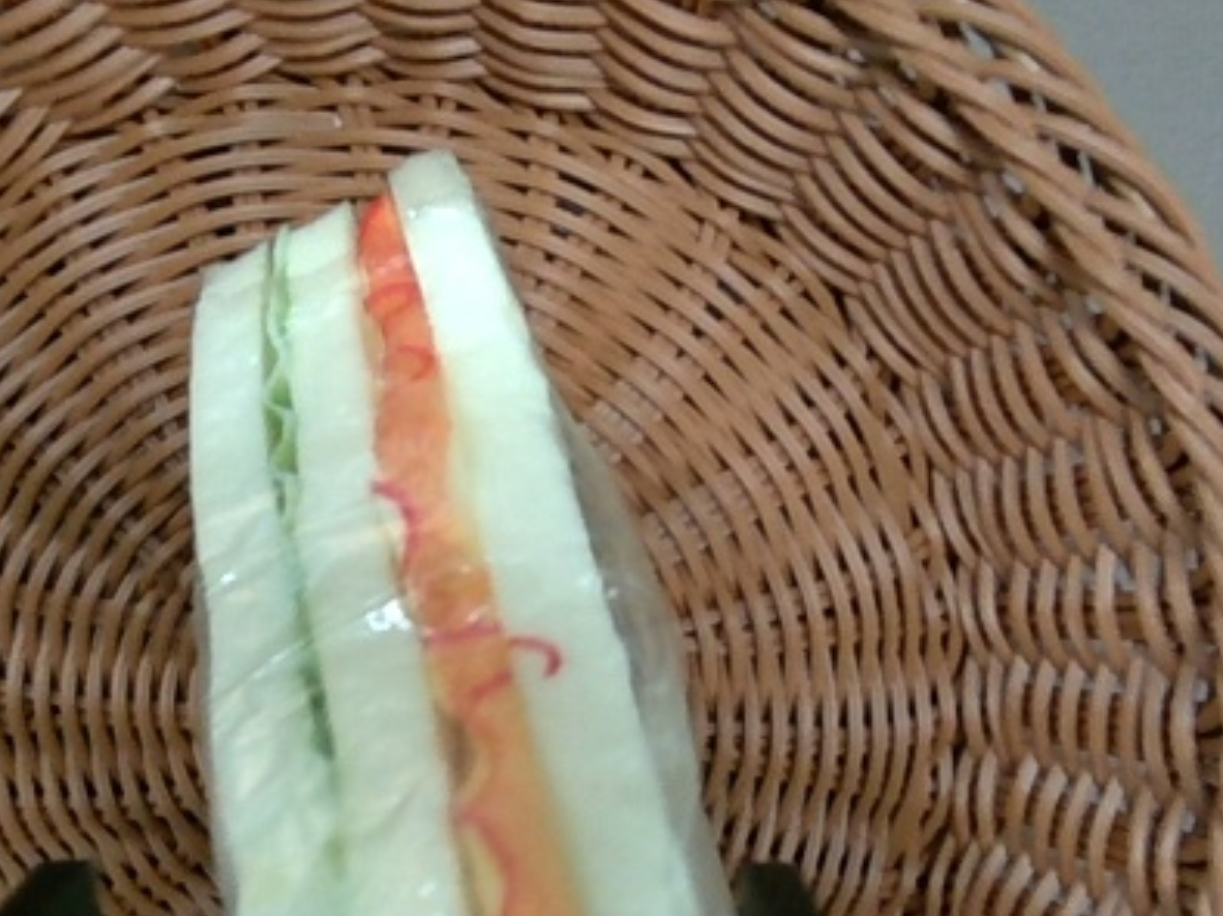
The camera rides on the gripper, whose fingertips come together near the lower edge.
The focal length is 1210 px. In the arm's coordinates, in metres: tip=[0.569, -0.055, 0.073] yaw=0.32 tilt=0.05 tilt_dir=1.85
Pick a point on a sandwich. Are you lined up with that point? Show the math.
Sandwich: at (433, 771)
Spot straight below the gripper: (428, 895)
Offset right in the image ≈ 0.003 m
Offset up in the image ≈ 0.028 m
Image right, in the arm's axes = (cos(yaw), sin(yaw)) = (cos(0.32), sin(0.32)) = (0.949, 0.315)
Image up, in the arm's axes = (-sin(yaw), cos(yaw)) = (-0.315, 0.949)
Move = offset right × image right + offset up × image up = 0.003 × (0.949, 0.315) + 0.028 × (-0.315, 0.949) = (-0.006, 0.028) m
New position = tip + move = (0.569, -0.055) + (-0.006, 0.028) = (0.563, -0.027) m
Distance to move = √((-0.006)² + 0.028²) = 0.029 m
Lined up (within 0.02 m)? 0.029 ≥ 0.02, so no
